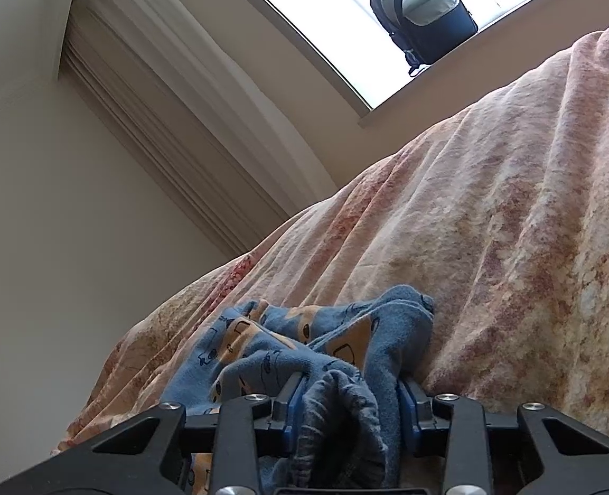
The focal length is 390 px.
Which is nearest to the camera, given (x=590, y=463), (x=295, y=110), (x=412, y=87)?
(x=590, y=463)

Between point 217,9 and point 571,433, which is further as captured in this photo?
point 217,9

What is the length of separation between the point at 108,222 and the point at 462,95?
2118 millimetres

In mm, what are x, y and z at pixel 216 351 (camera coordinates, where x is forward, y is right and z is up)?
(237, -56, -64)

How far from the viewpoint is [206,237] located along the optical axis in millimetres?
2661

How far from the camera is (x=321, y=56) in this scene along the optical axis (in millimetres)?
1649

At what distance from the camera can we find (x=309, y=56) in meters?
1.677

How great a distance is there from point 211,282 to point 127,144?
2292mm

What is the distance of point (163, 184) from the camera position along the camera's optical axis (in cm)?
256.2

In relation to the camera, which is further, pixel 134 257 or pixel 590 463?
pixel 134 257

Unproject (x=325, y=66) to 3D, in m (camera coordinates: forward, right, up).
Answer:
(1.674, 0.077, 0.830)

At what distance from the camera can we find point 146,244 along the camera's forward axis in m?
2.395

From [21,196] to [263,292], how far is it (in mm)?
2413

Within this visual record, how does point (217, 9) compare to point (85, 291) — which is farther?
point (85, 291)

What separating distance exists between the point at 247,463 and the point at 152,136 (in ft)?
8.567

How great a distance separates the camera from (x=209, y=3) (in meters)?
1.702

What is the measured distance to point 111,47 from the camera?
207.5 centimetres

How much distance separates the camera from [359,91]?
1.689m

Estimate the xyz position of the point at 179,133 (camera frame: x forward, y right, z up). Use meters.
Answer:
(2.255, -0.770, 0.697)

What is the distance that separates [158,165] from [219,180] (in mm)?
522

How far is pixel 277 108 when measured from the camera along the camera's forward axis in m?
1.891

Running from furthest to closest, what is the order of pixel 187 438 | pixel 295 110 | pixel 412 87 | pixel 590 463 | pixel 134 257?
pixel 134 257 → pixel 295 110 → pixel 412 87 → pixel 187 438 → pixel 590 463

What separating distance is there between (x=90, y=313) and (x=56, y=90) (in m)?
1.637
